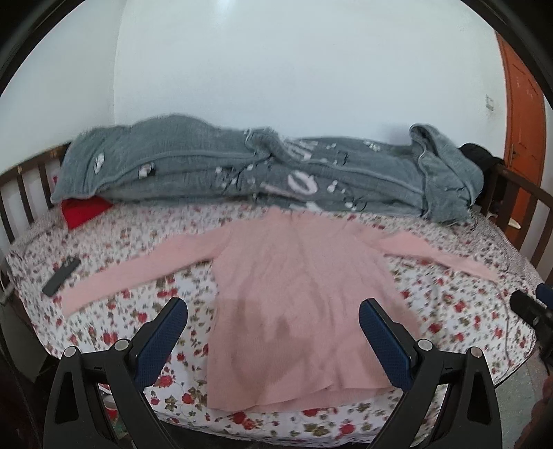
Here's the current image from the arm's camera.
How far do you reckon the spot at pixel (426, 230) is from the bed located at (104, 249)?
I'd say 38 inches.
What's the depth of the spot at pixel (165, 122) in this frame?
Depth: 25 inches.
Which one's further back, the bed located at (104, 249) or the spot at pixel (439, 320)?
The bed located at (104, 249) is further away.
